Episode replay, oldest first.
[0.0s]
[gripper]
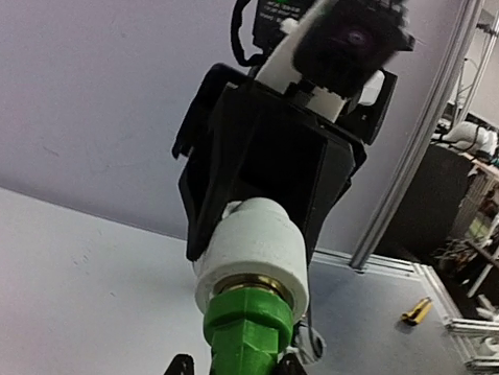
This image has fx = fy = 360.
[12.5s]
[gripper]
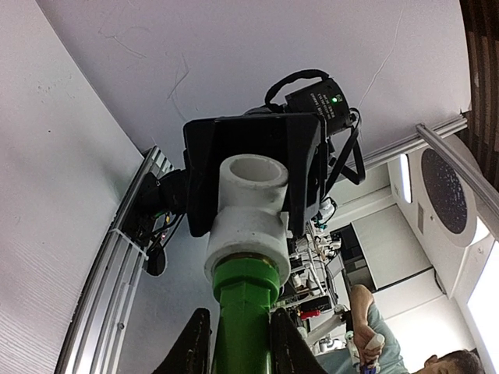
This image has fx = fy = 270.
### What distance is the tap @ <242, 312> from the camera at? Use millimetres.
82 millimeters.

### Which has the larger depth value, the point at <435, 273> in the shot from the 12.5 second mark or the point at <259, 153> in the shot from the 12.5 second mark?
The point at <435, 273> in the shot from the 12.5 second mark.

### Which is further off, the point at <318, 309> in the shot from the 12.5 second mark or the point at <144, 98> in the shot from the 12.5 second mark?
The point at <318, 309> in the shot from the 12.5 second mark.

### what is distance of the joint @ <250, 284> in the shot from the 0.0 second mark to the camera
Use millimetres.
102 millimeters.

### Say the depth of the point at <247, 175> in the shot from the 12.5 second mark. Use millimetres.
133 millimeters.

